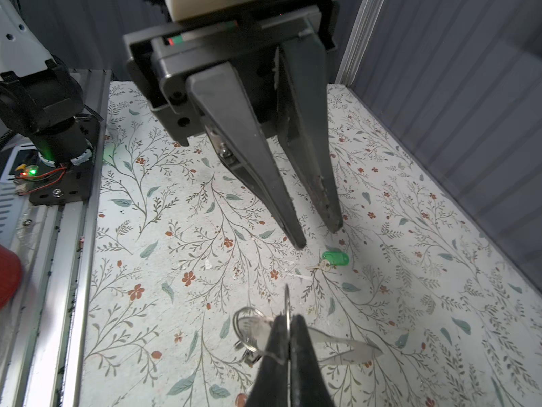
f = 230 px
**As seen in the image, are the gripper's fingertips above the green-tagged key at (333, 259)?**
No.

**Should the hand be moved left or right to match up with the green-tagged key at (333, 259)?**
Looks like right.

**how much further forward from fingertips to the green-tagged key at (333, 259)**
23.5 centimeters or so.

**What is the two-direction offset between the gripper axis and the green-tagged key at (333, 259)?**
It's 7.5 centimeters to the right and 17.1 centimeters down in the gripper's frame.

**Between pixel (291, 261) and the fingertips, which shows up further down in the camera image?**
In the camera image, the fingertips appear further down.

